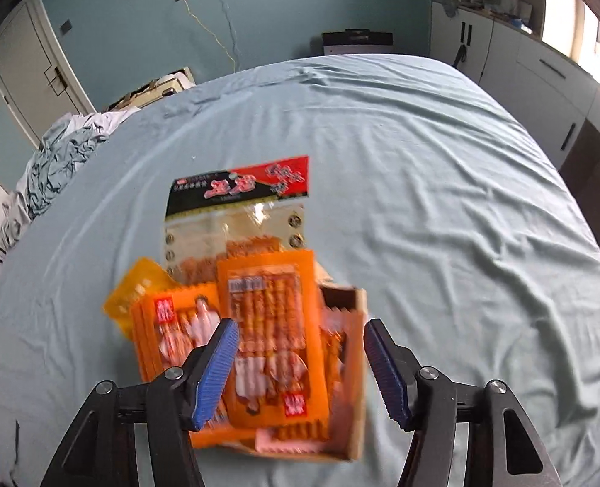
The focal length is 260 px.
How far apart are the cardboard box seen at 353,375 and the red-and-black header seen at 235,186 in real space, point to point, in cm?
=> ~16 centimetres.
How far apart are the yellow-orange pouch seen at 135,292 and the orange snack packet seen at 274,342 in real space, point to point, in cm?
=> ~11 centimetres.
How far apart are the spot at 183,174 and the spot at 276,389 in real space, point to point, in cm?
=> ~38 centimetres.
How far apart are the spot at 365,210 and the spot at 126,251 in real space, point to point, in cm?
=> ~35 centimetres.
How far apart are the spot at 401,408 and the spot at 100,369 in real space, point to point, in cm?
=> ~37 centimetres.
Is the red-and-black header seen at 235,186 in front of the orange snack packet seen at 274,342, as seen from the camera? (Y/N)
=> N.
